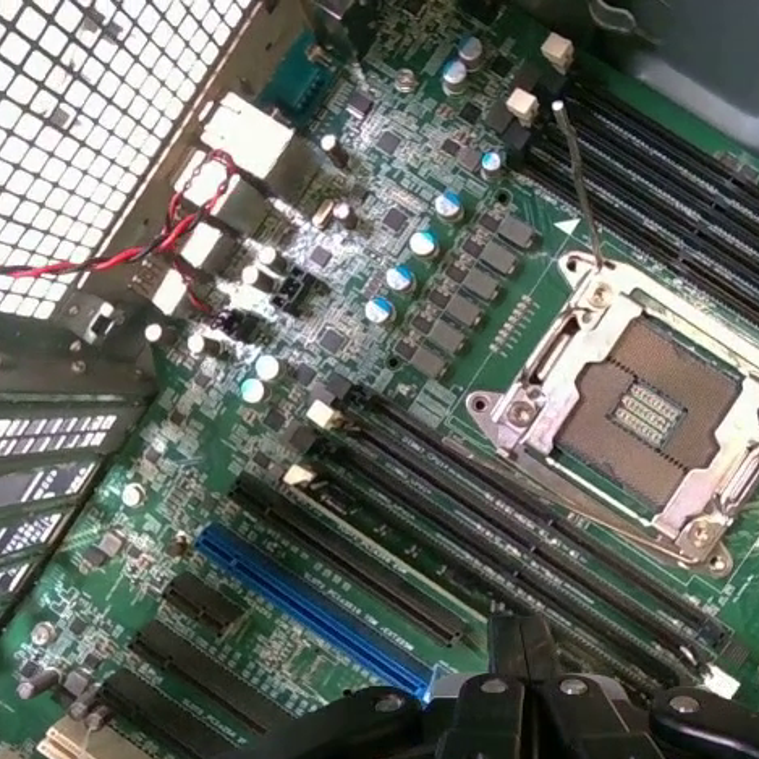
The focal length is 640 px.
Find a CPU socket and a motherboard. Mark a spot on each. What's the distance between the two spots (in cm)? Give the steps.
CPU socket: pixel (651, 416), depth ~ 21.1 cm
Motherboard: pixel (693, 437), depth ~ 20.9 cm
Difference across the image ~ 1.5 cm
Depth difference = 21.1 - 20.9 = 0.2 cm
Distance = sqrt(difference across the image**2 + depth difference**2) = sqrt(1.5**2 + 0.2**2) = 1.5 cm
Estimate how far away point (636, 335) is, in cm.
21.0
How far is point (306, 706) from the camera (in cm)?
21.7
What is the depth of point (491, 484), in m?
0.209
